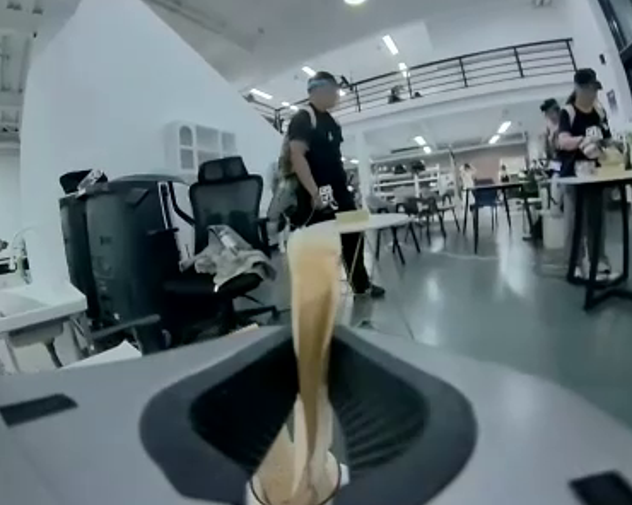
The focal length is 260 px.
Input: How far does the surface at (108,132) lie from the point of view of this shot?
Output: 198.1 cm
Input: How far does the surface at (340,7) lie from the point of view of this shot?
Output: 433.5 cm
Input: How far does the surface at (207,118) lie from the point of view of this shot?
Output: 305.2 cm
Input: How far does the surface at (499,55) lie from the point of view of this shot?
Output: 375.5 cm
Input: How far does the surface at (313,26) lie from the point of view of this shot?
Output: 497.7 cm
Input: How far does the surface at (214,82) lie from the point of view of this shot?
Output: 308.1 cm
